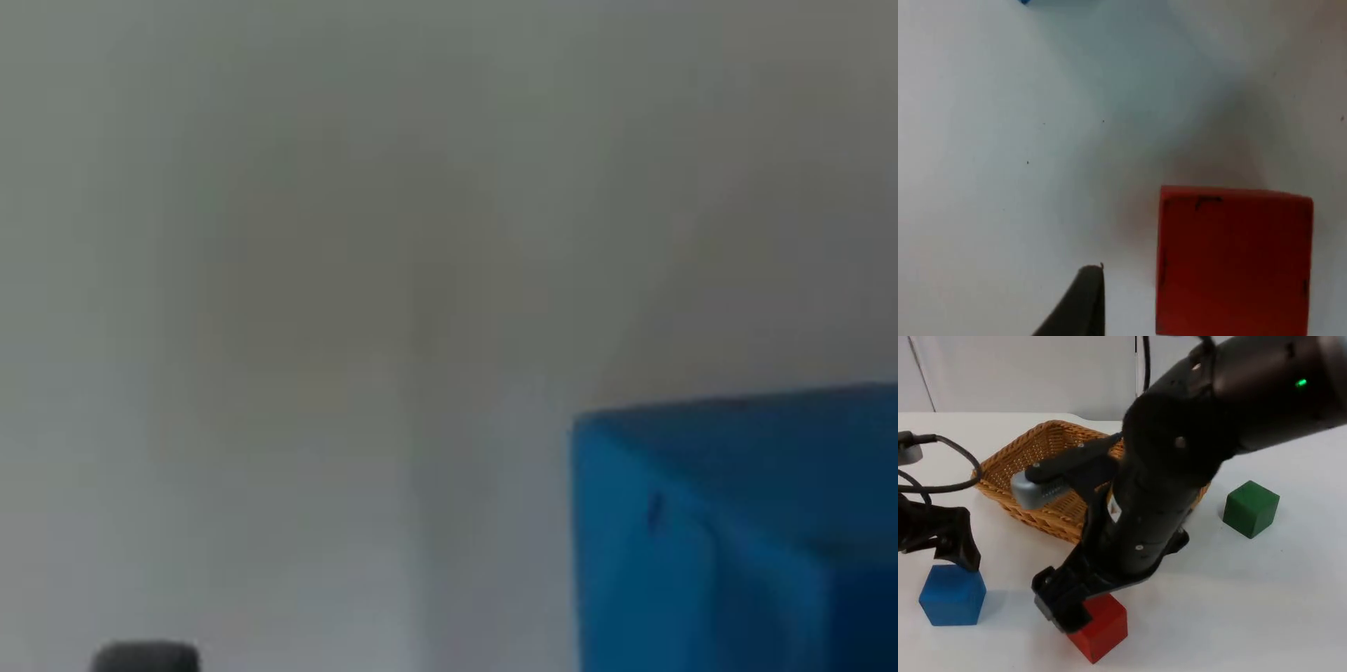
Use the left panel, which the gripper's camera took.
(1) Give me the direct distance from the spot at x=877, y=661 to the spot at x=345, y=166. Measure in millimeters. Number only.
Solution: 63
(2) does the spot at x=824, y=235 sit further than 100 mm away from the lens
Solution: yes
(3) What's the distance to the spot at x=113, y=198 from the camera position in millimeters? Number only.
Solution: 163
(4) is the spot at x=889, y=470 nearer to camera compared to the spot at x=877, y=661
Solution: no
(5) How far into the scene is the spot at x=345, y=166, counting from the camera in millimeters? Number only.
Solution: 168
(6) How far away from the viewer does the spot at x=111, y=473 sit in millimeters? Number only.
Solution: 166
